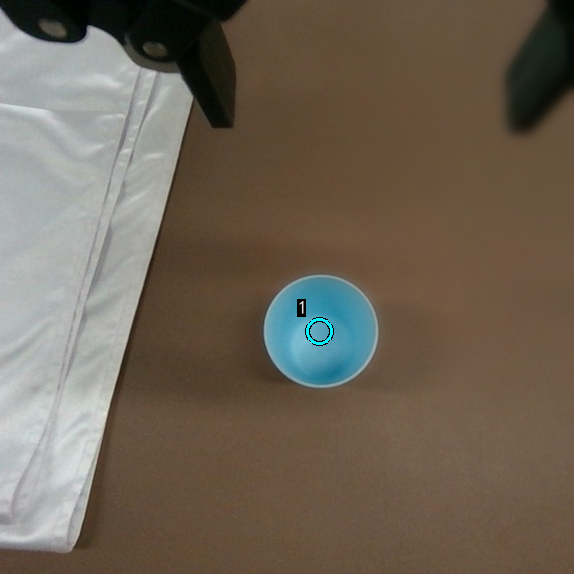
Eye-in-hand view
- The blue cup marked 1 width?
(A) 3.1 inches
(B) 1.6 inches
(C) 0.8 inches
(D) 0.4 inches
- A
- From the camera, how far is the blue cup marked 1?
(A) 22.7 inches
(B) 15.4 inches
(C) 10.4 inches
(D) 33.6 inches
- B
